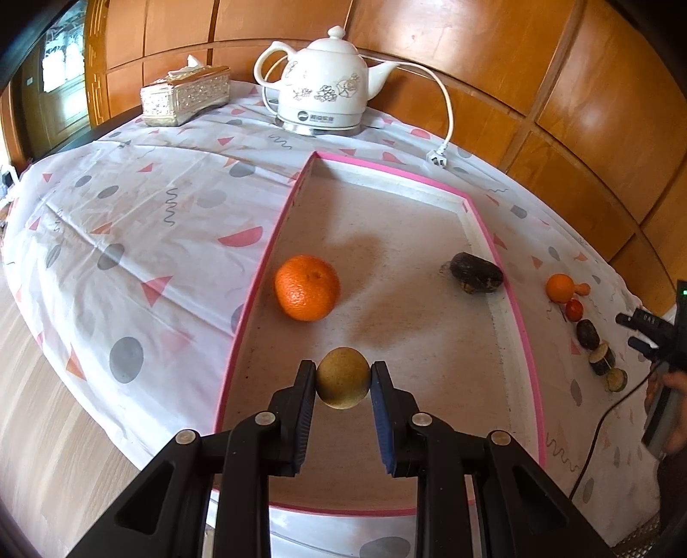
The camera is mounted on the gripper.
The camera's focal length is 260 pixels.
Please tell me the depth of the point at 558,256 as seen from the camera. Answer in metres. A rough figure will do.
0.33 m
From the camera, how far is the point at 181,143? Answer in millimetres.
292 mm
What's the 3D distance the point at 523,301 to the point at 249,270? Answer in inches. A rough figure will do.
11 in
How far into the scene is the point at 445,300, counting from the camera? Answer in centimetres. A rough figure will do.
20 cm
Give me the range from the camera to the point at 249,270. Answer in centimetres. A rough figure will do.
18 cm
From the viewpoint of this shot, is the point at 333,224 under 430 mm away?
yes
